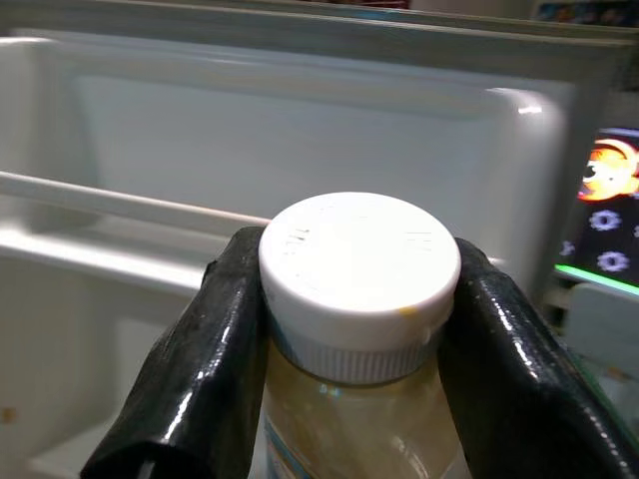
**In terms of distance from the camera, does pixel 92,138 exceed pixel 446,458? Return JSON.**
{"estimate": true}

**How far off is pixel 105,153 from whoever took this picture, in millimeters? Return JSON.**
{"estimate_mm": 319}

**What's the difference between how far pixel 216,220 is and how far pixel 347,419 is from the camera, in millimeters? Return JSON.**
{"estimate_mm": 154}

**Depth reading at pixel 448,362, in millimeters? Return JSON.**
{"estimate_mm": 76}

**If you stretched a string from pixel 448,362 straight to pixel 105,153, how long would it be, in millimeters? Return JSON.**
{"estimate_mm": 324}

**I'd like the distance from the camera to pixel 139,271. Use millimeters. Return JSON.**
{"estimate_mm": 260}

